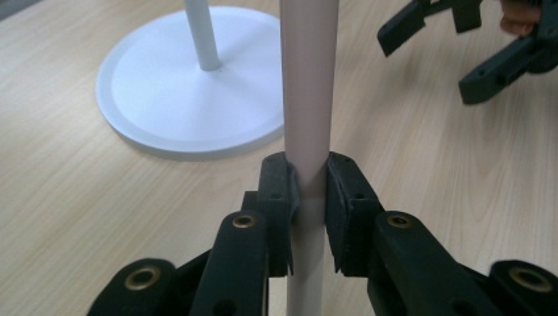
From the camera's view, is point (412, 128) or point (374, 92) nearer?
point (412, 128)

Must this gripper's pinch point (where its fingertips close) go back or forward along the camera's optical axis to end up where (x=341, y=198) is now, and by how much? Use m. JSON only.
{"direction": "back", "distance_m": 0.033}

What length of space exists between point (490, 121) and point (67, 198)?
359 mm

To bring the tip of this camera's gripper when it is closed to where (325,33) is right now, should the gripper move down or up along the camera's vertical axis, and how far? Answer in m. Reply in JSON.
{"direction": "up", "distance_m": 0.041}

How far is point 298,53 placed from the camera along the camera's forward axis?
0.079m

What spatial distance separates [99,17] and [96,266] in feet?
0.976

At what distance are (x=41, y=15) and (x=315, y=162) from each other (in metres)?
0.416

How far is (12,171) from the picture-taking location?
0.221 metres

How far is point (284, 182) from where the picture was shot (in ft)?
0.281

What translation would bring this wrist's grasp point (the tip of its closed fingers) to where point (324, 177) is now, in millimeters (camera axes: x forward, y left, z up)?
(-15, -6, 1)

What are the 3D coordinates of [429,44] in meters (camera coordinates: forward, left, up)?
(0.321, -0.170, 0.129)

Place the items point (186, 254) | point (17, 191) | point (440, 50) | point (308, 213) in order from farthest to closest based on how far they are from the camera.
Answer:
point (440, 50) > point (17, 191) > point (186, 254) > point (308, 213)

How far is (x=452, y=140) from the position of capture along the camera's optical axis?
24.7cm

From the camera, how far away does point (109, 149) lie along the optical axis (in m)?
0.234

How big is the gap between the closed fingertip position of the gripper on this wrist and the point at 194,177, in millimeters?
132

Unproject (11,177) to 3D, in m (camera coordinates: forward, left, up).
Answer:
(0.218, 0.206, -0.015)

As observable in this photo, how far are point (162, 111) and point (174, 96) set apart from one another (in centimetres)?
1.8

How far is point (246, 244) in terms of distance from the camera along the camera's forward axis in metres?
0.064

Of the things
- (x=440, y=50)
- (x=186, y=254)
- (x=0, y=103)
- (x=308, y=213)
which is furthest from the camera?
(x=440, y=50)

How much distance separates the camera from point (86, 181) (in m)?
0.218

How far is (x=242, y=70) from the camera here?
0.275m

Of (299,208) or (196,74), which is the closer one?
(299,208)

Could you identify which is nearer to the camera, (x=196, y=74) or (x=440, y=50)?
(x=196, y=74)

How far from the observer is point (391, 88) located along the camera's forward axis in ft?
0.919

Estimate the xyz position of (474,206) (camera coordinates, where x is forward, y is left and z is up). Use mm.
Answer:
(213, -147, -36)

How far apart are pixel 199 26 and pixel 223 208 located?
0.151 meters

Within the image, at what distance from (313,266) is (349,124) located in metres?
0.171
